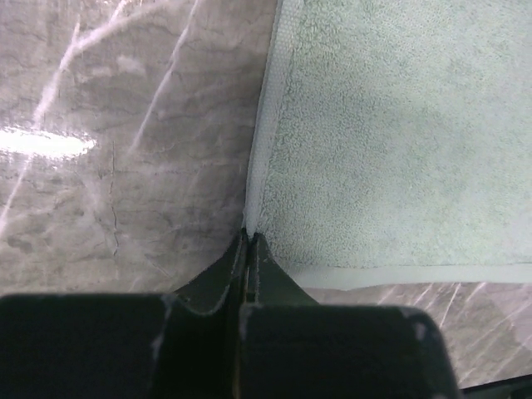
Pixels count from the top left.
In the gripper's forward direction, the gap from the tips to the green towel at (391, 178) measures 1.1 in.
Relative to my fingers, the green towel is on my right.
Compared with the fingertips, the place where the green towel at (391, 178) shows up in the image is higher.
